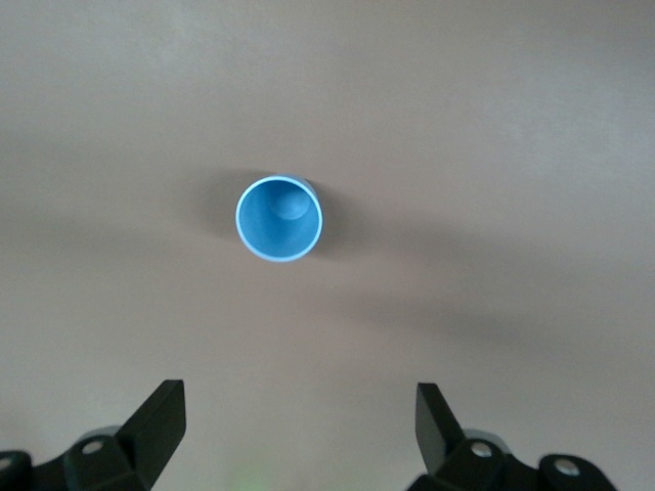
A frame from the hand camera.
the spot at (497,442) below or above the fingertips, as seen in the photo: below
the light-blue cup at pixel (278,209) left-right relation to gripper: left
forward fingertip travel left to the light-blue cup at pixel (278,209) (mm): 306
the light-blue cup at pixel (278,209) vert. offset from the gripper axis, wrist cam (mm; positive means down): -69
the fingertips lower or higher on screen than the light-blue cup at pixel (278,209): lower
